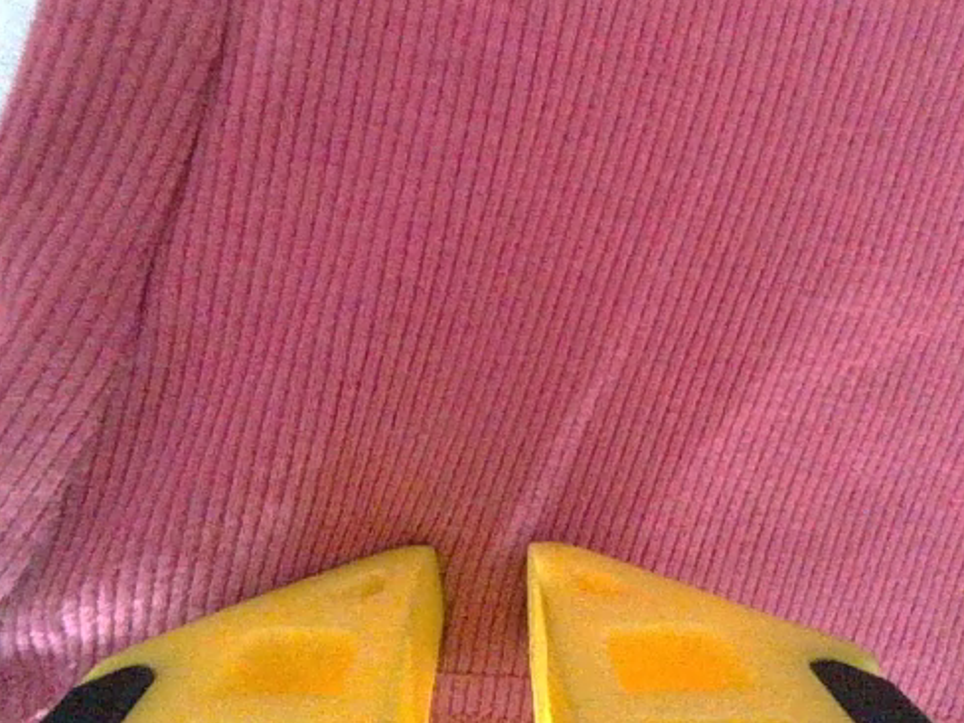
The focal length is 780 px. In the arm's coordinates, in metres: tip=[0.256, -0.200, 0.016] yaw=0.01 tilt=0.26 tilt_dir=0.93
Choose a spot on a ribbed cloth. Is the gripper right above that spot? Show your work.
Ribbed cloth: pixel (481, 184)
Where the gripper would land: (479, 584)
Gap right in the picture ≈ 0.000 m
Gap up in the picture ≈ 0.048 m
Picture right, in the arm's axes = (cos(yaw), sin(yaw)) = (cos(0.01), sin(0.01)) = (1.000, 0.010)
Picture up, in the arm's axes = (-sin(yaw), cos(yaw)) = (-0.010, 1.000)
Move = gap right · picture right + gap up · picture up = 0.000 · (1.000, 0.010) + 0.048 · (-0.010, 1.000) = (0.000, 0.048) m
Goal = tip + move = (0.256, -0.200) + (0.000, 0.048) = (0.256, -0.152) m
Length of the move = √(0.000² + 0.048²) = 0.048 m
Lined up (within 0.02 m)? 0.048 ≥ 0.02, so no
